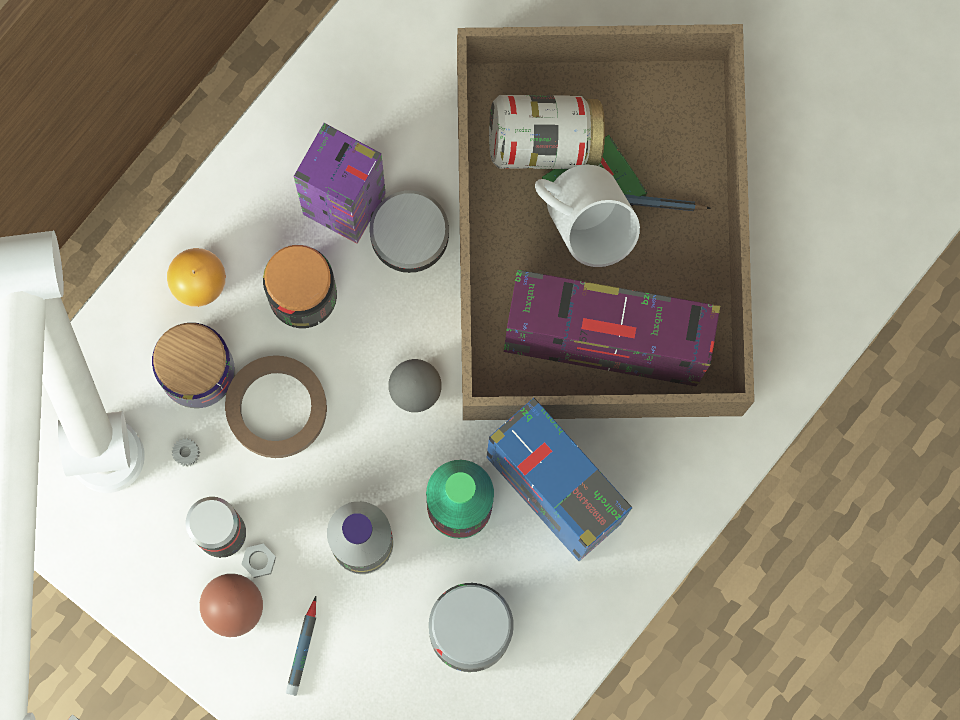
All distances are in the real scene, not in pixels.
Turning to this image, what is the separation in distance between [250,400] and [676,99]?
566mm

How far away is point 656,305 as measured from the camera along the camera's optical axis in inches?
114.62

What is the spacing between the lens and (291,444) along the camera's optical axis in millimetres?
3034

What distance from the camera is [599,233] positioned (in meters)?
3.04

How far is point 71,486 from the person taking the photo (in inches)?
120.06

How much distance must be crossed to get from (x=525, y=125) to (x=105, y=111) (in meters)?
0.66

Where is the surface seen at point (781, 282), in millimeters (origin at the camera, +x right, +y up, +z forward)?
(325, 84, 3090)

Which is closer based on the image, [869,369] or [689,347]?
[689,347]

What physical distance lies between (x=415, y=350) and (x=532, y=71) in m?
0.33

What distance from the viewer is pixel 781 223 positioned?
309.9cm

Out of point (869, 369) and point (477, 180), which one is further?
point (869, 369)

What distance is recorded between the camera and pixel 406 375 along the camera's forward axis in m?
3.02

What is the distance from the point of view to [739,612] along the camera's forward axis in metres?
3.65

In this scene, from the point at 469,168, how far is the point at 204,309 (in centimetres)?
32.4

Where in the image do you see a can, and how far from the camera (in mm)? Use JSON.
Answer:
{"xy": [409, 231], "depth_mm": 3058}

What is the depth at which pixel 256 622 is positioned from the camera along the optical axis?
9.815 feet

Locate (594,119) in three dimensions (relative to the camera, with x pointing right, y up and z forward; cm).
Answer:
(12.0, 25.3, 300.8)

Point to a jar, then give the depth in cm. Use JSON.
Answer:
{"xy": [193, 365], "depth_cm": 296.9}

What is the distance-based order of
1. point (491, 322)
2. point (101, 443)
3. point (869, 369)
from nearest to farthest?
1. point (101, 443)
2. point (491, 322)
3. point (869, 369)
